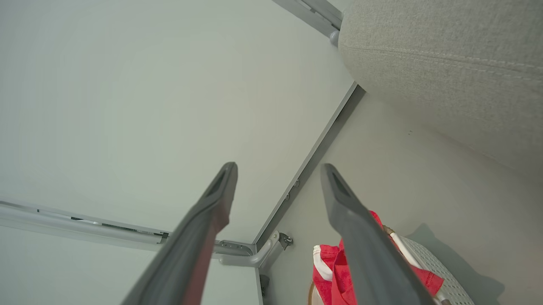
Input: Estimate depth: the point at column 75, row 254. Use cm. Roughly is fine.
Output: 64 centimeters
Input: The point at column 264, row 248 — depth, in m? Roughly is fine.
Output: 0.89 meters
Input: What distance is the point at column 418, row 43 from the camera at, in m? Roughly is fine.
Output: 0.22 meters
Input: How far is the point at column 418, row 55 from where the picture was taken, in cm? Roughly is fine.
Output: 22 centimeters
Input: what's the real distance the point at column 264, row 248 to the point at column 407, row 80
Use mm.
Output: 832 millimeters
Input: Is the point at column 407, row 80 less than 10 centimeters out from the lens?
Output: no
